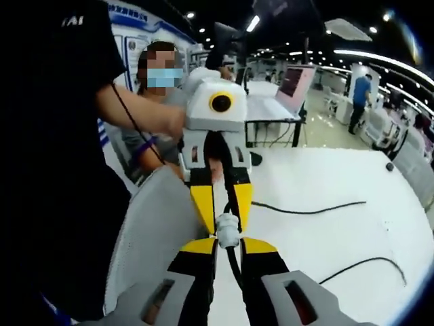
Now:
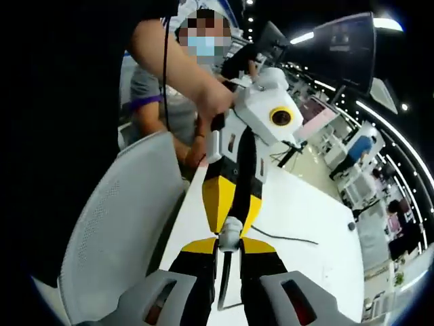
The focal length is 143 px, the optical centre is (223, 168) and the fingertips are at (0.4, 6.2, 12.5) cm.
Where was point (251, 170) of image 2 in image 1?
[229, 162]
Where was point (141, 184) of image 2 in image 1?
[160, 218]
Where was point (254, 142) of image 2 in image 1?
[222, 138]
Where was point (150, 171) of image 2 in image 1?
[164, 204]
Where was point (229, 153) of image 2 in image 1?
[195, 163]
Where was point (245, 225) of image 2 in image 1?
[240, 216]
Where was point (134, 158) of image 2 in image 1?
[144, 199]
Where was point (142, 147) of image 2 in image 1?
[147, 188]
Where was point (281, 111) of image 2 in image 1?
[216, 98]
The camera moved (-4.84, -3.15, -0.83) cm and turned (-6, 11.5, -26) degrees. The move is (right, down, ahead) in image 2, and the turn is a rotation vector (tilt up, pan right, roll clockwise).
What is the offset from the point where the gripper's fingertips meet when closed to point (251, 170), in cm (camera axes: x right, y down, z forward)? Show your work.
Same point in image 1: (229, 162)
Lens distortion: small
With the camera's turn undone = (229, 162) rotated by (6, -11.5, 26) degrees = (206, 144)
Parallax in x = 206 − 251 = -45 px
Pixels from centre = 206 − 223 = -17 px
Depth = (focal length × move right − pixels from centre × move ahead) ÷ parallax = (143 × (-4.84) − (-17) × (-0.83)) ÷ (-45) = (-692.12 − 14.11) ÷ (-45) = -706.23 ÷ (-45) = 15.7 cm
Right of the camera = (x − centre x) × depth ÷ focal length = (251 − 223) × 15.7 ÷ 143 = 3.1 cm
Down from the camera = (y − centre y) × depth ÷ focal length = (170 − 168) × 15.7 ÷ 143 = 0.2 cm
From the fingertips = (right, down, depth) − fingertips = (3.1, 0.2, 15.7) − (0.4, 6.2, 12.5) = (2.7, -6.0, 3.2) cm
Between the fingers? no
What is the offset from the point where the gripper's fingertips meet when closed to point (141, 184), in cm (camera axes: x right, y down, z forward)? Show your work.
Same point in image 1: (160, 218)
Lens distortion: significant, but it mostly cancels in the depth
With the camera's turn undone = (160, 218) rotated by (6, -11.5, 26) degrees = (110, 165)
Parallax in x = 110 − 141 = -31 px
Pixels from centre = 110 − 223 = -113 px
Depth = (focal length × move right − pixels from centre × move ahead) ÷ parallax = (143 × (-4.84) − (-113) × (-0.83)) ÷ (-31) = (-692.12 − 93.79) ÷ (-31) = -785.91 ÷ (-31) = 25.4 cm
Right of the camera ≈ -16.5 cm
Down from the camera ≈ 3.2 cm
From the fingertips = (right, down, depth) − fingertips = (-16.5, 3.2, 25.4) − (0.4, 6.2, 12.5) = (-16.9, -3.0, 12.9) cm
Between the fingers? no
